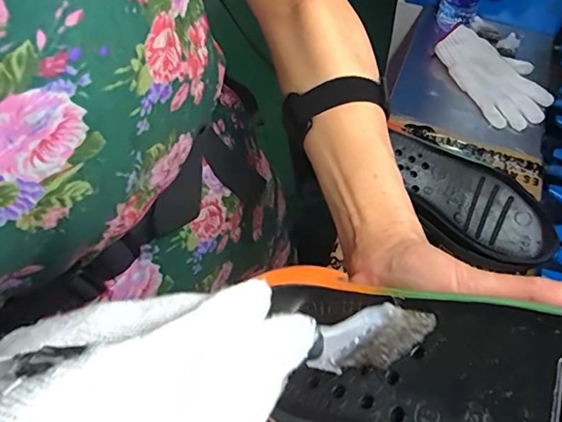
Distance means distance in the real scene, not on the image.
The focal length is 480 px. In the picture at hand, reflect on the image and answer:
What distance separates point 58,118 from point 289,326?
124mm

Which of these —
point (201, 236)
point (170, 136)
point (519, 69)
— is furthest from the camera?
point (519, 69)

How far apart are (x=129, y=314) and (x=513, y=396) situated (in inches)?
6.27

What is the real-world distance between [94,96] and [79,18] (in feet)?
0.103

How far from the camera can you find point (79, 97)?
0.192m

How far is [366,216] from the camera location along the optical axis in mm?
290

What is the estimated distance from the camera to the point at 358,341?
233 mm

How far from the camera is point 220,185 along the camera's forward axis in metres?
0.400

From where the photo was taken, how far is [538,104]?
69.2cm

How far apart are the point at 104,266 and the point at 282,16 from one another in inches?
8.38

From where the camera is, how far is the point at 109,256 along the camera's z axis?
331 millimetres

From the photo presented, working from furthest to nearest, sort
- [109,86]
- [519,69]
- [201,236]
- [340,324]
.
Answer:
[519,69], [201,236], [340,324], [109,86]

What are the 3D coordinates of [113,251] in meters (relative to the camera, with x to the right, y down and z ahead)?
(-0.107, 0.023, 0.333)

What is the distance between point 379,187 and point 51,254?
18.4cm

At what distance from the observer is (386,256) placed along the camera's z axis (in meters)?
0.272

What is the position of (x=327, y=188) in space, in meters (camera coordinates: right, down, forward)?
(0.033, -0.017, 0.326)

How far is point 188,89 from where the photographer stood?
259 mm

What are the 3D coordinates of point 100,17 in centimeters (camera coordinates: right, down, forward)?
(-6.8, -7.4, 18.1)

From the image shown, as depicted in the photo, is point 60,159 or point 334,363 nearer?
point 60,159

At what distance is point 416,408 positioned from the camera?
218 mm

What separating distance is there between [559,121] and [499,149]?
167 mm

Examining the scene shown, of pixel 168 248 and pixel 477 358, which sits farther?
pixel 168 248

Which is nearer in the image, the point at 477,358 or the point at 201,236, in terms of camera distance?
the point at 477,358
